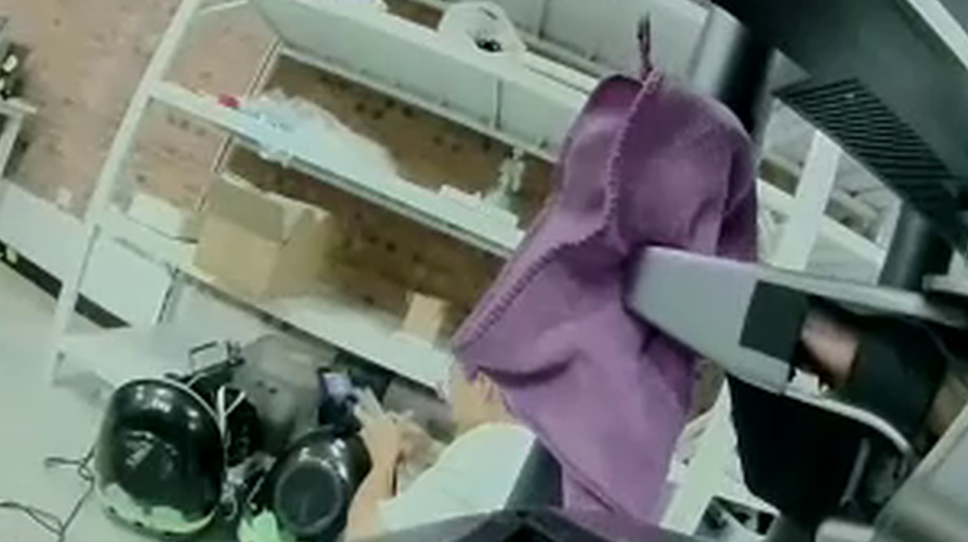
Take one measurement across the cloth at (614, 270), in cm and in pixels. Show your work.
Real span ≈ 13.6 cm
Edges: (550, 452), (681, 85)
Span in the image = √((681 − 550)² + (452 − 85)²) = 390 px
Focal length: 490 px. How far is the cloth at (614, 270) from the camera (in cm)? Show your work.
Depth = focal length × real span ÷ span in the image = 490 × 13.6 ÷ 390 = 17.1 cm
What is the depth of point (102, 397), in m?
1.299
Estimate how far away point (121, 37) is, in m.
1.797
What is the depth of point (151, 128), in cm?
181.4
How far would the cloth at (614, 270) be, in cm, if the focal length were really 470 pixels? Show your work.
Depth = focal length × real span ÷ span in the image = 470 × 13.6 ÷ 390 = 16.4 cm
